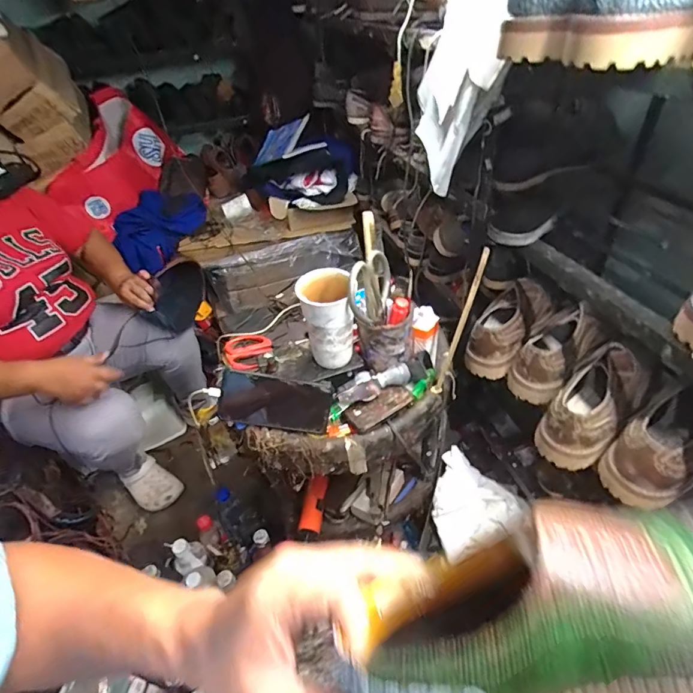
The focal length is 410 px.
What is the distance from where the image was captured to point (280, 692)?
0.219m

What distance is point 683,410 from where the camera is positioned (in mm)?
583

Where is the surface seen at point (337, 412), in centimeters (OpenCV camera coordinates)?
(-1.4, 10.3, 64.3)

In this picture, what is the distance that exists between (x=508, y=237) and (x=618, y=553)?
1.648ft

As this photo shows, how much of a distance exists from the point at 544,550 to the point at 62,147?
4.615ft

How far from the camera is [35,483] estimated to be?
108.7 cm

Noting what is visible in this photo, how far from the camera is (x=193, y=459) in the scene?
3.918 feet

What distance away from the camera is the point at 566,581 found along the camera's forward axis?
18.9 cm

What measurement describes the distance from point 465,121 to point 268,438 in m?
0.520

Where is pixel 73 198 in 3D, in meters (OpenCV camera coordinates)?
(-0.809, -0.439, 1.220)

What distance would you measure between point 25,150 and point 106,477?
0.923 m

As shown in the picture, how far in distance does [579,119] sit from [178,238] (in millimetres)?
1106

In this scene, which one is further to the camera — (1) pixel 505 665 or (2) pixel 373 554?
(2) pixel 373 554

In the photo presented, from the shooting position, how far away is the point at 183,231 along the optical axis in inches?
51.46

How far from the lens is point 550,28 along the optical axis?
15.63 inches

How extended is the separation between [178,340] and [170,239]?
44.1 cm

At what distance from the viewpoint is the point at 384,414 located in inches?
23.59

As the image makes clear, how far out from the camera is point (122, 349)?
0.992 meters

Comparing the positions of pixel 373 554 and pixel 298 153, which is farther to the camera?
pixel 298 153

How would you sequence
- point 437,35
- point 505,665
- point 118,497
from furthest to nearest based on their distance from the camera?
point 118,497 → point 437,35 → point 505,665

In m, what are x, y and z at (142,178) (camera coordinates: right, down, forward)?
(-0.649, -0.536, 1.314)

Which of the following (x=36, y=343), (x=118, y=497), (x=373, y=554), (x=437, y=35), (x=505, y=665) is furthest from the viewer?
(x=118, y=497)

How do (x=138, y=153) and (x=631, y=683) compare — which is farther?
(x=138, y=153)
